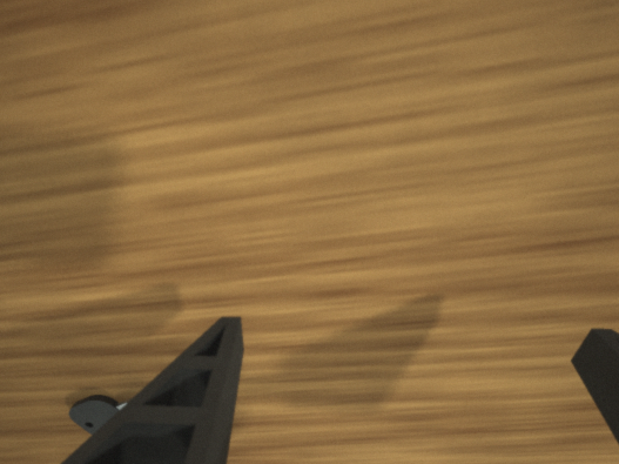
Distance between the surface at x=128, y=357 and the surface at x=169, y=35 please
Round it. 5 inches
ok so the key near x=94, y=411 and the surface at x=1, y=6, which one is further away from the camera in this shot the key near x=94, y=411
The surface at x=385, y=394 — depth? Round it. 6 inches
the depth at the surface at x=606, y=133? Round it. 4 inches
